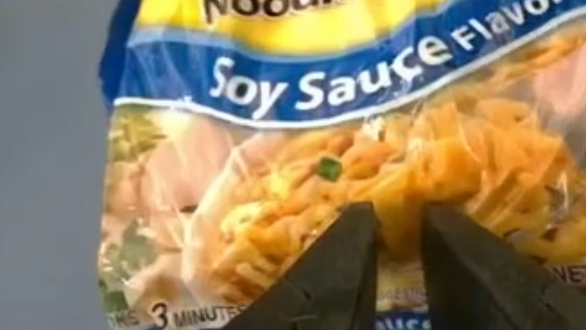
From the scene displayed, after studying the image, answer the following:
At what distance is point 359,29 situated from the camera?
118 mm

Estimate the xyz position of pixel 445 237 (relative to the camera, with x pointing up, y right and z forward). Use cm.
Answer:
(-1.1, 2.4, 8.9)

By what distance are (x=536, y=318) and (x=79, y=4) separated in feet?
0.591

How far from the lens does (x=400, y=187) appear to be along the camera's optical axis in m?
0.106

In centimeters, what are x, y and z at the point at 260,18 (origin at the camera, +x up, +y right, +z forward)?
(3.2, -0.7, 12.8)

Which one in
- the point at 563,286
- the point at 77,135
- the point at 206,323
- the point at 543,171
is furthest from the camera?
the point at 77,135

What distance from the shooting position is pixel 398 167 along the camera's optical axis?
10.7 centimetres

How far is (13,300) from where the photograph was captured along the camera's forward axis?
0.169 m

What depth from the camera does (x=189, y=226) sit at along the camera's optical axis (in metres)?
0.121

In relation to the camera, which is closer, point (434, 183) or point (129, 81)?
point (434, 183)

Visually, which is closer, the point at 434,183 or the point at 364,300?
the point at 364,300

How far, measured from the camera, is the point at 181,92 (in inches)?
5.13

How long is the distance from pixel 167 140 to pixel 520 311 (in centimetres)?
8.6

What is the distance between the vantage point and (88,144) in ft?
0.580

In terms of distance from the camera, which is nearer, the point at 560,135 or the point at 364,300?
the point at 364,300

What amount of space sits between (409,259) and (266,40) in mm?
55

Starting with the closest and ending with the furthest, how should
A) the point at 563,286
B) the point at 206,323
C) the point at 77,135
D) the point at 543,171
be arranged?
the point at 563,286 → the point at 543,171 → the point at 206,323 → the point at 77,135

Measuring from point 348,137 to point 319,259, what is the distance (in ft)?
0.118

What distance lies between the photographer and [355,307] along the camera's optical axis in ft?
0.221

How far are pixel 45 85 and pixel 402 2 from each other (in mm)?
125

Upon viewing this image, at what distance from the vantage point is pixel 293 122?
117 mm

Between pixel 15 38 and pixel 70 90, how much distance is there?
3.6cm

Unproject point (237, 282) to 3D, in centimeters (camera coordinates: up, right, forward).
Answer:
(-2.3, -1.0, 11.6)
